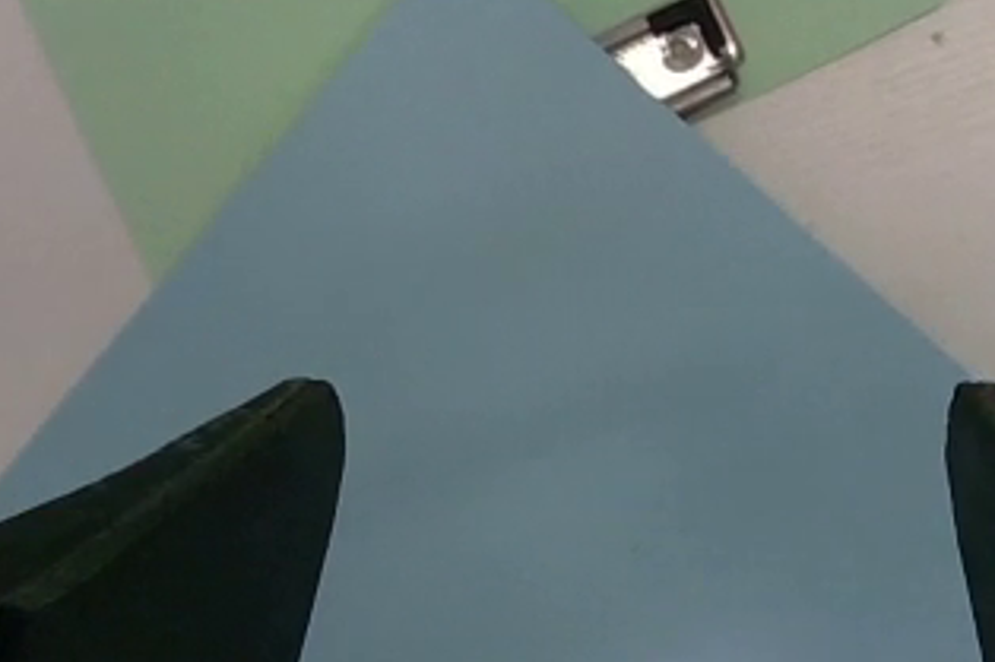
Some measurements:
breadth of the metal clip (centimetres) = 2.5
